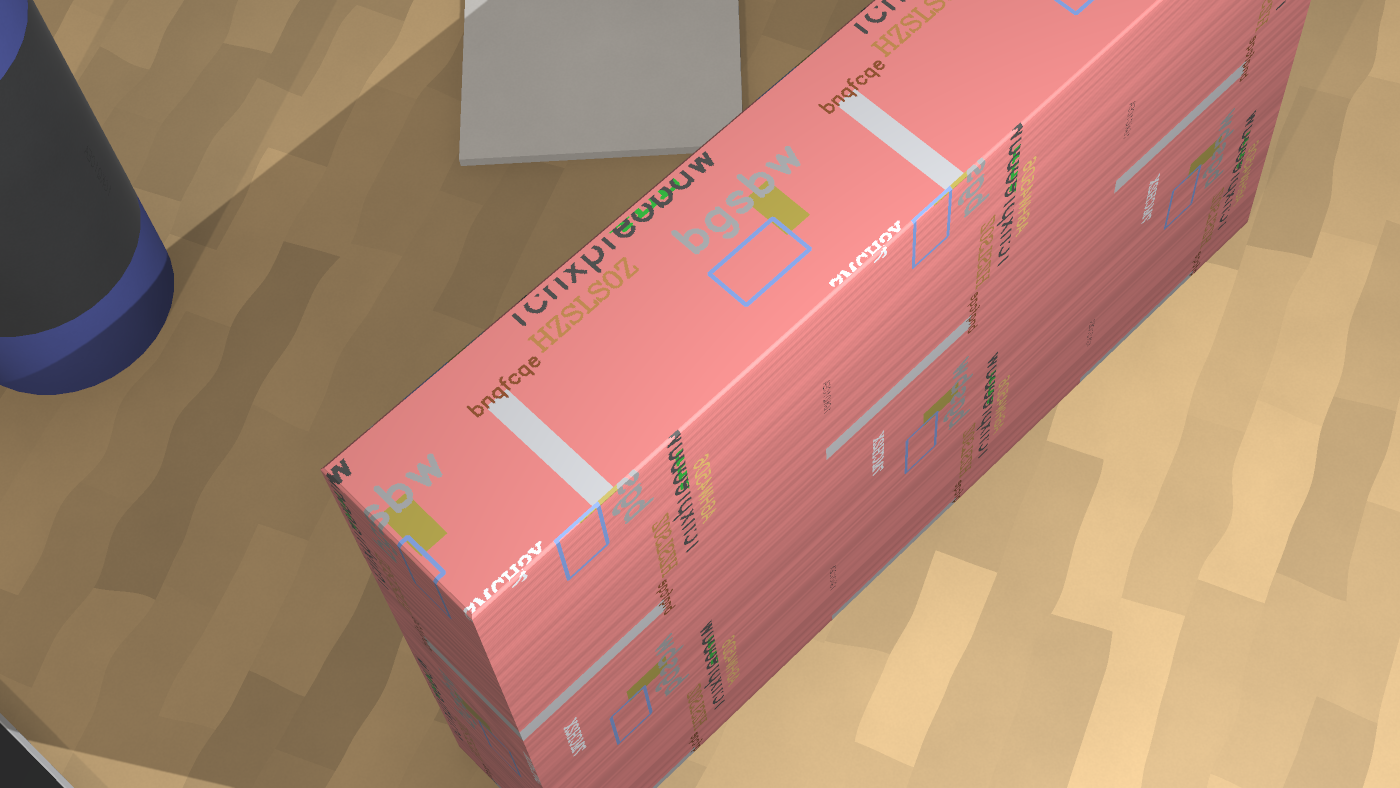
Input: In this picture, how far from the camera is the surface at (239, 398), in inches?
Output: About 28.9 in
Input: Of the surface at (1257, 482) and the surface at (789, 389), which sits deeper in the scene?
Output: The surface at (1257, 482)
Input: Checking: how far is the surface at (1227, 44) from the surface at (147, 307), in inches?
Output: About 14.3 in
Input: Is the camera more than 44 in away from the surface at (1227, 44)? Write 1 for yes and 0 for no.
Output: 0
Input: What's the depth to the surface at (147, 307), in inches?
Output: About 28.9 in
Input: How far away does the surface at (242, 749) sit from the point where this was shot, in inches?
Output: About 26.6 in
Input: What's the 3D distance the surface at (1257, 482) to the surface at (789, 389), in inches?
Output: About 9.0 in
